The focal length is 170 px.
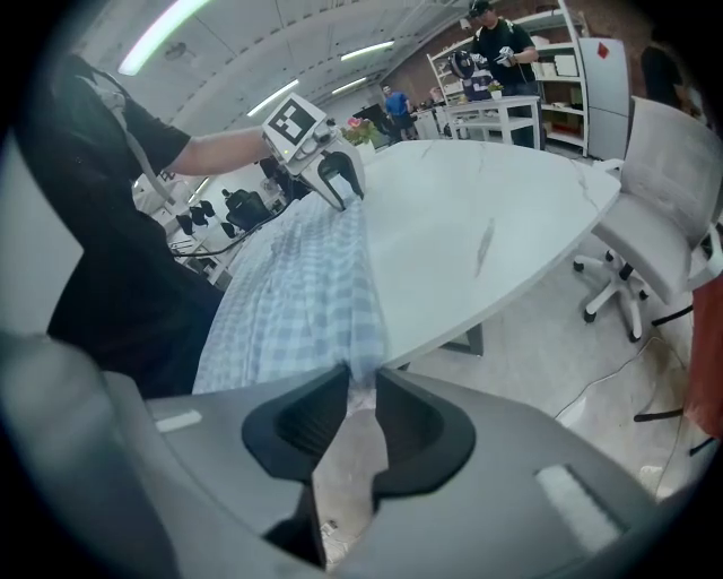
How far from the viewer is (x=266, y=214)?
6.807 feet

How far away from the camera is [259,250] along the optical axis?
418mm

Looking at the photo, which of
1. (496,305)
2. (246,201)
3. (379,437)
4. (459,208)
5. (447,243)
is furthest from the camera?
(246,201)

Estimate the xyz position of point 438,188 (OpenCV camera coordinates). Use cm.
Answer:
(9.8, -12.9, 20.1)

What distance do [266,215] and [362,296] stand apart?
257.2cm

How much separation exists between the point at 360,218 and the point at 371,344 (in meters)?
0.185

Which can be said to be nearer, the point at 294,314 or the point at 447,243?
the point at 447,243

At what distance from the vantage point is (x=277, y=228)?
0.452m

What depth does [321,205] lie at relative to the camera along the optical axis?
0.402 meters

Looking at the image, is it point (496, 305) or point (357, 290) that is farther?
point (357, 290)

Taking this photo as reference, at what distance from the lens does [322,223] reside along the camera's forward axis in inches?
12.05

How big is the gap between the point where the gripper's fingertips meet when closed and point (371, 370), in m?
0.014

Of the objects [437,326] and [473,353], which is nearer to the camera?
[437,326]

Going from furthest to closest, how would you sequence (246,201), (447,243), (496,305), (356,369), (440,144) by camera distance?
(246,201) > (440,144) > (447,243) > (356,369) > (496,305)

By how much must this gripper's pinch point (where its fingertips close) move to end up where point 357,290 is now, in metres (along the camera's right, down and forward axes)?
(0.000, -0.048, 0.040)

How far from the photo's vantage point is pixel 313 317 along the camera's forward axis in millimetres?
150

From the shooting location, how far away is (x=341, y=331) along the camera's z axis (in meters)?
0.134

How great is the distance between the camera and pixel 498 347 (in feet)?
2.050

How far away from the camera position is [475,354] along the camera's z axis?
65.2 cm

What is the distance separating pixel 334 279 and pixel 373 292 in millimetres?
52

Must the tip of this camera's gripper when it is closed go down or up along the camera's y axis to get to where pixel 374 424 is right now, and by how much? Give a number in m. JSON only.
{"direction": "down", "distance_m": 0.615}

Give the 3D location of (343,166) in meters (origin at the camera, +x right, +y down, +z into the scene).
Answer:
(-0.040, -0.212, 0.269)

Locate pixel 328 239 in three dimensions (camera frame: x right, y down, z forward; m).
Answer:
(-0.056, -0.067, 0.244)

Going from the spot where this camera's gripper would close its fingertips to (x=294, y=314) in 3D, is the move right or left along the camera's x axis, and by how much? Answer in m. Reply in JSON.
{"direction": "left", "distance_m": 0.068}

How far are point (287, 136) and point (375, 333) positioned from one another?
277 millimetres

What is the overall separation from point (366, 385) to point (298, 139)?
30.6 centimetres

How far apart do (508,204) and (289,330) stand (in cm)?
25.0
